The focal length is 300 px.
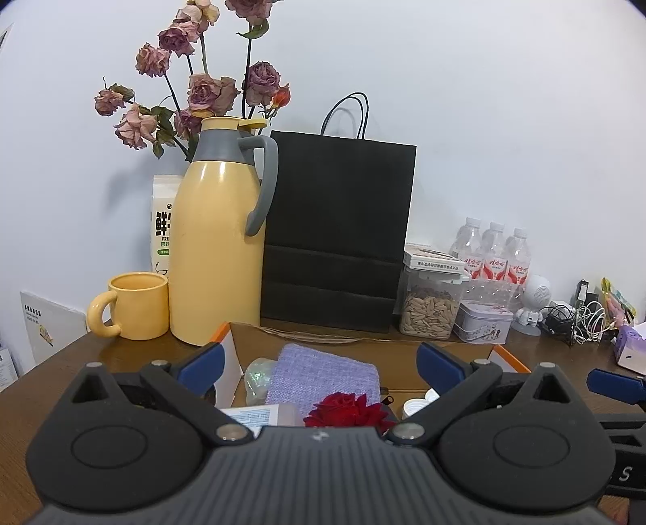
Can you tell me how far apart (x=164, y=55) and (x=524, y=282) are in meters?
0.837

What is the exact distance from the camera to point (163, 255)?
17.53 inches

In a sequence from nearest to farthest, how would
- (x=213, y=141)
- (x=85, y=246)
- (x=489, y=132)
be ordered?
1. (x=213, y=141)
2. (x=489, y=132)
3. (x=85, y=246)

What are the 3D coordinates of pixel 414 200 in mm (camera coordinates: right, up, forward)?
(190, 142, 586)

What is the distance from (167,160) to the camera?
0.589 metres

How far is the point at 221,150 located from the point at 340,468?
38.7cm

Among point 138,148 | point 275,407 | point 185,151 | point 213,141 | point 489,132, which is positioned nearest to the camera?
point 275,407

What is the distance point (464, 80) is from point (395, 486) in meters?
0.726

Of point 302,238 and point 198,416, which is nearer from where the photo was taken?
point 198,416

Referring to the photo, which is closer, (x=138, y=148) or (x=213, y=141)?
(x=213, y=141)

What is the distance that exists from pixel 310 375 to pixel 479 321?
37.4cm

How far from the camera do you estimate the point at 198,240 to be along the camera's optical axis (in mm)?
356

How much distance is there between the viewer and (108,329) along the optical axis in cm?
33.2

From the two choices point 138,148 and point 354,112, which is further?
point 354,112

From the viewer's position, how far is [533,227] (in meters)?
0.579

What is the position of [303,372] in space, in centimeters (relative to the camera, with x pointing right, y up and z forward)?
(-1.6, -9.2, 26.1)

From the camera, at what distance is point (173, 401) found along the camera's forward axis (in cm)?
6.9

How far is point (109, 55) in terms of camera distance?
52.0cm

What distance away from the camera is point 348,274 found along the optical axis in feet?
1.656

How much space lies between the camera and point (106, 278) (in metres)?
0.657

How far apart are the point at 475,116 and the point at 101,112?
0.769 metres

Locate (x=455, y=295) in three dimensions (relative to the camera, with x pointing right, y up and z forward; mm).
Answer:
(235, -44, 491)

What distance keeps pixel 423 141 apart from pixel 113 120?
75.6 cm
